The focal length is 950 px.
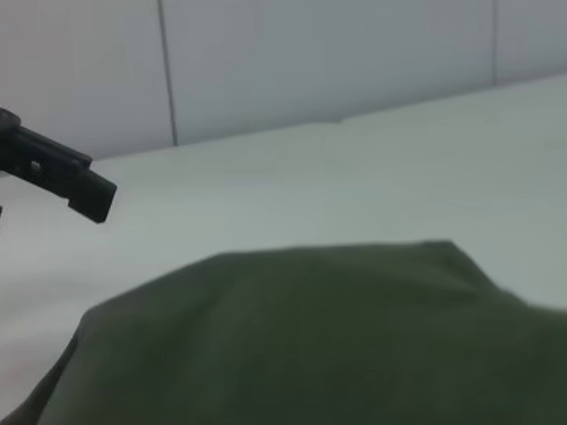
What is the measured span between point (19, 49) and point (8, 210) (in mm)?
171

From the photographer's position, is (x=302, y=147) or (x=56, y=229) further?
(x=302, y=147)

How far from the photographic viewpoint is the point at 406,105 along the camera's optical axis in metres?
1.01

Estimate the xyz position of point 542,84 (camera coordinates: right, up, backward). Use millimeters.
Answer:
(284, 141, -1040)

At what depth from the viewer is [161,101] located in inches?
35.09

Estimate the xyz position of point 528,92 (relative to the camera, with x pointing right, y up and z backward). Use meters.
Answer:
(0.261, 0.128, -1.009)

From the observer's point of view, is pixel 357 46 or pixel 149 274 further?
pixel 357 46

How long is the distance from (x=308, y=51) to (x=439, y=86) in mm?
167

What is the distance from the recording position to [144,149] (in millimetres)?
893

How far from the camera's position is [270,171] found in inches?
30.89

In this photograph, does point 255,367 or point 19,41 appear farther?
point 19,41

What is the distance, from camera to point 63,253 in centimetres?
62.6

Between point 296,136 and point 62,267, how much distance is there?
1.138 ft

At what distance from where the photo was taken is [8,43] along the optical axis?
0.82 meters

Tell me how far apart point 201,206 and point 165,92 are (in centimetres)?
21.9

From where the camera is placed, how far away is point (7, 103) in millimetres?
833

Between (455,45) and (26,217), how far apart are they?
0.52 metres

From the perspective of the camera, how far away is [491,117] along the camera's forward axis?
908 millimetres

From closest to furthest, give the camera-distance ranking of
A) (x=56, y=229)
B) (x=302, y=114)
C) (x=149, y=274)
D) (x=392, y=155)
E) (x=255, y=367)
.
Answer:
(x=255, y=367) < (x=149, y=274) < (x=56, y=229) < (x=392, y=155) < (x=302, y=114)

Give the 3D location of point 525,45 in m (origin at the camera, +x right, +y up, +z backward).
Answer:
(0.271, 0.188, -1.063)

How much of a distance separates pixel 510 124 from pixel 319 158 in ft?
0.65

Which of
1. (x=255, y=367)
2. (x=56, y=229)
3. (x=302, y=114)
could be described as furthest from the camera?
(x=302, y=114)

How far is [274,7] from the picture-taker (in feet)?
3.00
